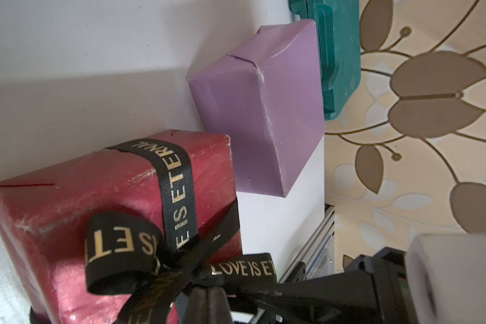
So to get the lilac box seen at 256,94 to the dark red box seen at 42,205, are we moving it closer to the camera or farther from the camera?
Options: farther | closer
Answer: closer
In this image, would the dark red box seen at 42,205 be right or left of the lilac box seen at 256,94?
Options: right | left
Answer: left
Which vertical direction in the frame gets the dark red box seen at 42,205 over to the lilac box seen at 256,94?
Options: up | down
Answer: up
